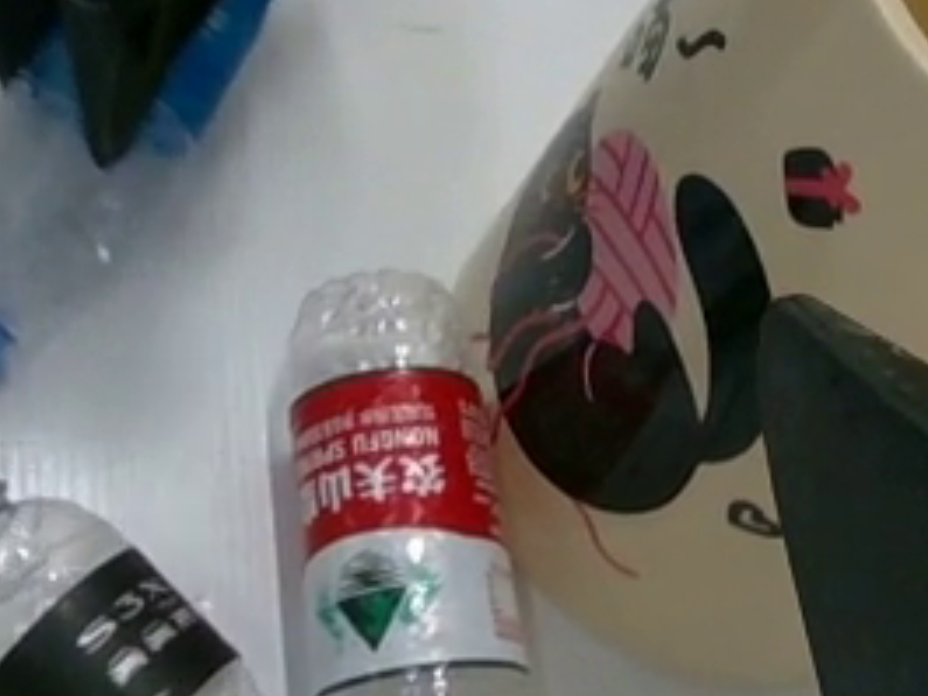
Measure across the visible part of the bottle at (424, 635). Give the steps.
Actual span: about 6.3 cm
Edges: (303, 641), (524, 631)
Span in the image = sqrt((524 - 303)^2 + (641 - 631)^2) = 221 px
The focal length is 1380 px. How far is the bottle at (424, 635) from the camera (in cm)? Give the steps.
Depth = focal length * actual span / span in the image = 1380 * 6.3 / 221 = 39.3 cm
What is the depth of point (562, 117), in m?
0.576
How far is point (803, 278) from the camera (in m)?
0.312
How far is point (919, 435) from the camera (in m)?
0.103
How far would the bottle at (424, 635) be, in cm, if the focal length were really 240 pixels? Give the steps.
Depth = focal length * actual span / span in the image = 240 * 6.3 / 221 = 6.8 cm
